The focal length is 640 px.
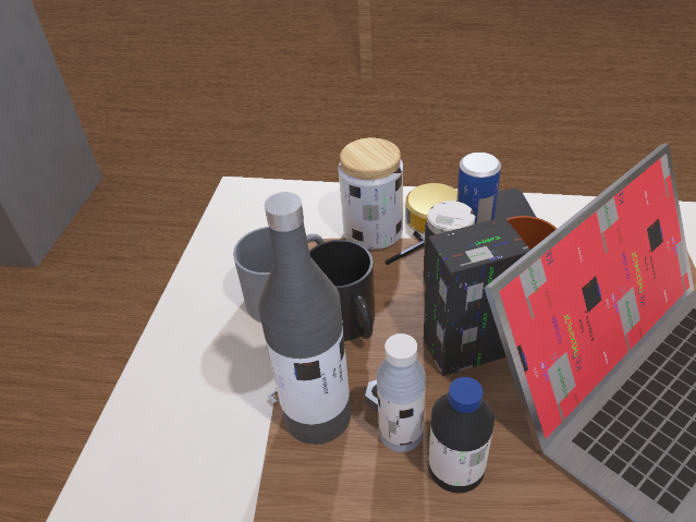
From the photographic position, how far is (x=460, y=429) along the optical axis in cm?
56.9

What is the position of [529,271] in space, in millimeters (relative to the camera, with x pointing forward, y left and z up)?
(610, -175, -11)

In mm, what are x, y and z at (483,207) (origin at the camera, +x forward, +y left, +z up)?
(839, -178, 70)

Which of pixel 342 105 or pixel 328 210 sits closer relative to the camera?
pixel 328 210

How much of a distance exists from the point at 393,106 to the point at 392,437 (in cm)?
206.9

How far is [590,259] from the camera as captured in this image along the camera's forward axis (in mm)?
666

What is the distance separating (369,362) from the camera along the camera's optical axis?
0.76 meters

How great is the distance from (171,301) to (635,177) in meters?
0.60

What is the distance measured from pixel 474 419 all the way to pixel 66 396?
4.409 feet

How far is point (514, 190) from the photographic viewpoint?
3.214ft

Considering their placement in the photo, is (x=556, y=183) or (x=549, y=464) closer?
(x=549, y=464)

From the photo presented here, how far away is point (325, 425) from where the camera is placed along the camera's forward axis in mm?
664

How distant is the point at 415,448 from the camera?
2.216 ft

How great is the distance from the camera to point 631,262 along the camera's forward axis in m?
0.71

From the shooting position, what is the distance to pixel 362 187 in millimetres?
831

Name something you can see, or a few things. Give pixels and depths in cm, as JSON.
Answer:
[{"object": "bottle", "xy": [303, 330], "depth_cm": 55.9}, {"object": "jar", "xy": [371, 192], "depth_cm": 83.4}, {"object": "box", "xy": [462, 292], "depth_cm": 65.2}]

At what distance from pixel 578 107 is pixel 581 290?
2.03 metres
